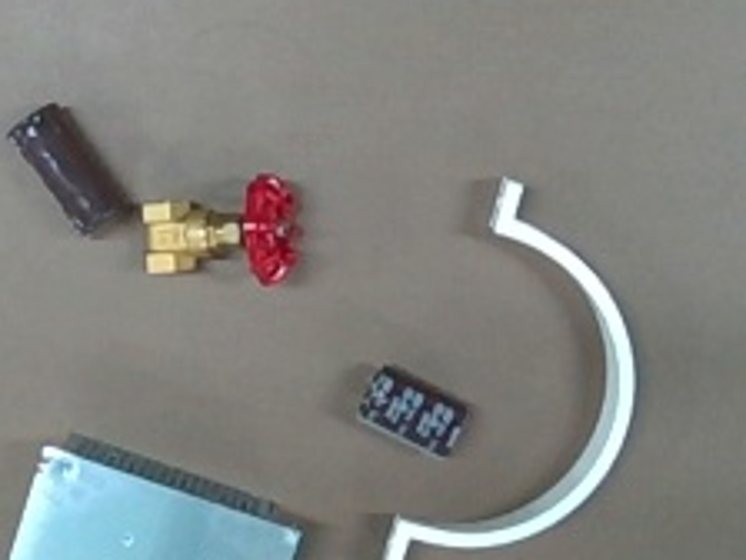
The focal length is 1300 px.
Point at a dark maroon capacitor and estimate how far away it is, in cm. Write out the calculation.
Position in the image: (48, 138)
Edge pixels: (31, 113), (108, 222)
Span in the image = sqrt((108 - 31)^2 + (222 - 113)^2) = 133 px
Physical span ≈ 6.3 cm
Depth = focal length * physical span / span in the image = 1300 * 6.3 / 133 = 61.6 cm
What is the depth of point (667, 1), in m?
0.62
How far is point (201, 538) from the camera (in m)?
0.62
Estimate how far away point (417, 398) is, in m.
0.62
